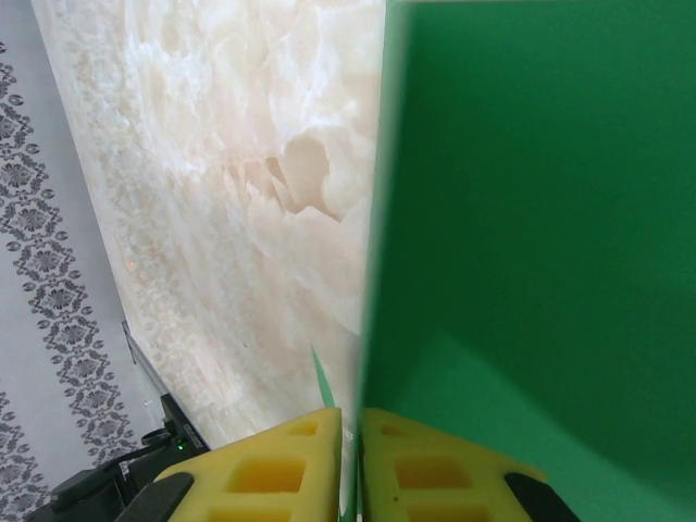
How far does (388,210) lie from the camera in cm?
11.4

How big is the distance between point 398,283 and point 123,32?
0.237 meters

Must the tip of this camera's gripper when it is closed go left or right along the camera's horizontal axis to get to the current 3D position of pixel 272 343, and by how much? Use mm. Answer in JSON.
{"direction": "left", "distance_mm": 37}

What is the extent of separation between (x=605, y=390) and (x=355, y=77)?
0.301 ft

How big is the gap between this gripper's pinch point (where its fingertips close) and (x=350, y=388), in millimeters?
68

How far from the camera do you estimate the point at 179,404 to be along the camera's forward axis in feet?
1.499

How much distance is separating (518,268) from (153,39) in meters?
0.214

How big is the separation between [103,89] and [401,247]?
312 millimetres

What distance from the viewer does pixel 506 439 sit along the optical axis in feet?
0.344

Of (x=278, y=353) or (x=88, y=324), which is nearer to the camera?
(x=278, y=353)

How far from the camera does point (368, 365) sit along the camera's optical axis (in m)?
0.145

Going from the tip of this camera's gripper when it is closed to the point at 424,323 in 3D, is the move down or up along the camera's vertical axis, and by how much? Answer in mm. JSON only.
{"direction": "up", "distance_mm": 20}

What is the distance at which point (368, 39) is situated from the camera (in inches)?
4.08

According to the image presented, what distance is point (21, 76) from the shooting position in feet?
1.648

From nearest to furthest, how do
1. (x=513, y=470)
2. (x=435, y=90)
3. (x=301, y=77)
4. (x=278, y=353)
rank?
(x=513, y=470) → (x=435, y=90) → (x=301, y=77) → (x=278, y=353)

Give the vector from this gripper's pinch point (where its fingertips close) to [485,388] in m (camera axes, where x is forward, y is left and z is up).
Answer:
(0.012, -0.033, 0.005)

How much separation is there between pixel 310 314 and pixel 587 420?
10.4cm

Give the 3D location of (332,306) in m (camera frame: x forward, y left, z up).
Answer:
(0.153, 0.006, -0.014)

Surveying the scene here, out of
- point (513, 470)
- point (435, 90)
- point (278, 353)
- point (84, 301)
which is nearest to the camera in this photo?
point (513, 470)

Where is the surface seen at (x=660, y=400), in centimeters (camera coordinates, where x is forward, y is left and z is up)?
(7.4, -5.4, -2.4)

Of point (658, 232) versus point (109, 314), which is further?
point (109, 314)

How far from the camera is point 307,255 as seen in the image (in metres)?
0.156

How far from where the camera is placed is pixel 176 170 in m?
0.242

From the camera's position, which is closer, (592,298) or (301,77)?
(592,298)

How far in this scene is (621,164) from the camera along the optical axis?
0.067 m

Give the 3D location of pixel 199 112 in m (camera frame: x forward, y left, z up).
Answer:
(0.194, 0.068, 0.070)
